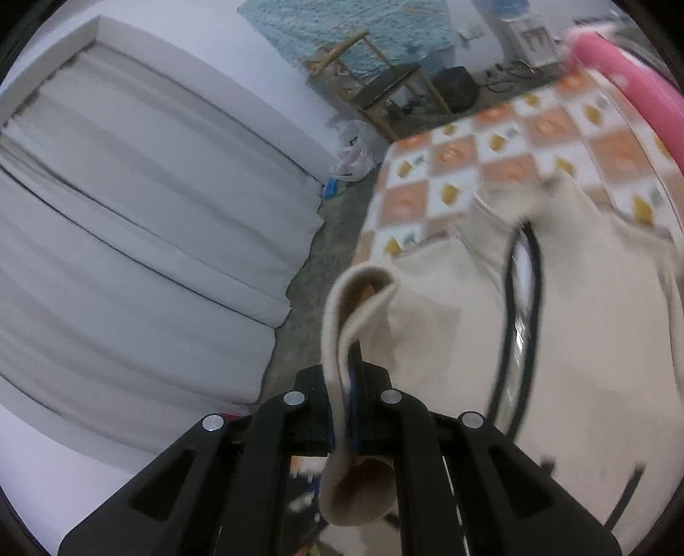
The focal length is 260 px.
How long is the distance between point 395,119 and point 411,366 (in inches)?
72.95

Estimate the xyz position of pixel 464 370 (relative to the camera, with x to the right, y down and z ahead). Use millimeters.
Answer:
(137, 96, 254)

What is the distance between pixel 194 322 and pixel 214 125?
1.20 metres

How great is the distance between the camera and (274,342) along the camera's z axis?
148.9 centimetres

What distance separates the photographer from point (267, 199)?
4.996 feet

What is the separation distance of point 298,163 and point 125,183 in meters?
1.22

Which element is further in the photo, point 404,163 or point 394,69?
point 394,69

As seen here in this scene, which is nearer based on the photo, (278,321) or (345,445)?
(345,445)

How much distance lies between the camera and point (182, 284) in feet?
3.77

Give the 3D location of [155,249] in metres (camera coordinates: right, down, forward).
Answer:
(-0.899, -0.158, 1.048)

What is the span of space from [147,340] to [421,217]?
1.26 m

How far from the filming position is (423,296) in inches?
13.29

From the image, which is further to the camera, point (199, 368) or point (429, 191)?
point (199, 368)

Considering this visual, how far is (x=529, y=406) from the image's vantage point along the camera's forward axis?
0.601ft

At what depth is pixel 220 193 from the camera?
4.316 feet

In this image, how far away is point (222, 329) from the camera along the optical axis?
4.172 ft

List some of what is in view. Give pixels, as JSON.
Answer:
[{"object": "cuff", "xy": [335, 371]}]

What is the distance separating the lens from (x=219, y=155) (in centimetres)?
132.8
